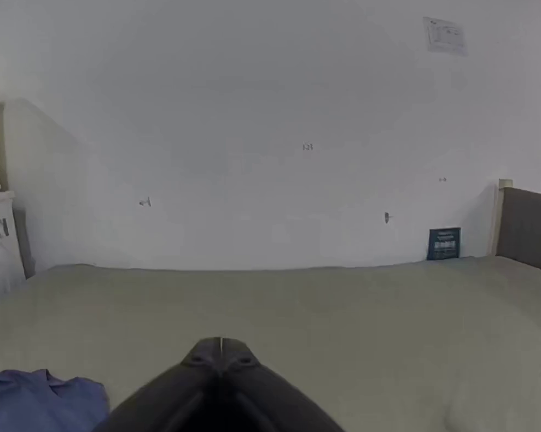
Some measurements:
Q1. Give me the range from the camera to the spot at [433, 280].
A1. 1.031 m.

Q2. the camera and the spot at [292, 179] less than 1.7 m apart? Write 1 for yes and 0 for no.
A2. 1

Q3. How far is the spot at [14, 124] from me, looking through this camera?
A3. I'd say 1.037 m.

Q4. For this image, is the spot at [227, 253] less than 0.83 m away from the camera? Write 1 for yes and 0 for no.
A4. 0

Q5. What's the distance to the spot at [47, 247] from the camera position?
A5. Around 1.159 m.

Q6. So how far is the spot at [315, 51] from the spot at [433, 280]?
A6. 0.960 m or so.

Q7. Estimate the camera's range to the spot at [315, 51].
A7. Roughly 1.091 m.

